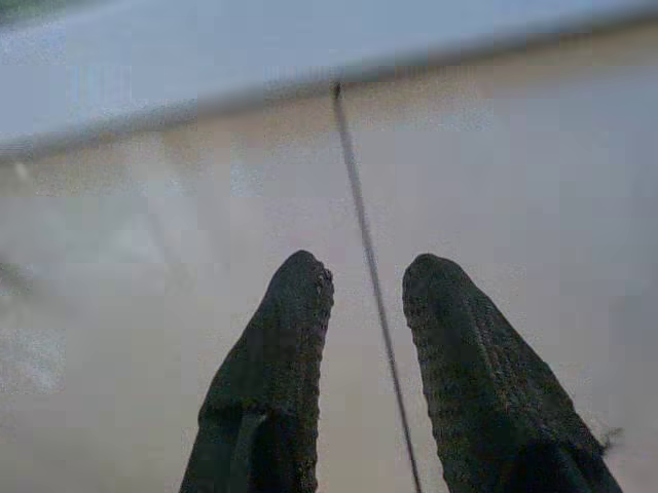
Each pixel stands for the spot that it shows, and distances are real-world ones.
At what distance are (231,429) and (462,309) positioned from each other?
0.043m

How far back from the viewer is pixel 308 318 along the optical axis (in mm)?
77

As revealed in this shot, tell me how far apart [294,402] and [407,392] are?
22.4 cm

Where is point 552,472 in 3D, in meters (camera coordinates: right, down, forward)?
(0.029, 0.030, 0.054)

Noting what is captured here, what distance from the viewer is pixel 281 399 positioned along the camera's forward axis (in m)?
0.061

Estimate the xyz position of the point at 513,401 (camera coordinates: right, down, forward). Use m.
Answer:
(0.026, 0.023, 0.059)

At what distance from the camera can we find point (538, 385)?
6.2cm

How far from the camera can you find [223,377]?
6.5 centimetres

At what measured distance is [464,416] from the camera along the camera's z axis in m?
0.066

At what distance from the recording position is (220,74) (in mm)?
145

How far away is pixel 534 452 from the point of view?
0.055 metres

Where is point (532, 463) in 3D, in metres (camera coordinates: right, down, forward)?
(0.028, 0.030, 0.056)

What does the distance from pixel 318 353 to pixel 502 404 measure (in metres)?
0.033

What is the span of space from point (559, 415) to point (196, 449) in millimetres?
52

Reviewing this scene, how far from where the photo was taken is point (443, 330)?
0.076 metres

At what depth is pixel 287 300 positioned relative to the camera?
0.078 meters

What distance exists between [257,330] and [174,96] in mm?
115

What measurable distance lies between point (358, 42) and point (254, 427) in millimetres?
121
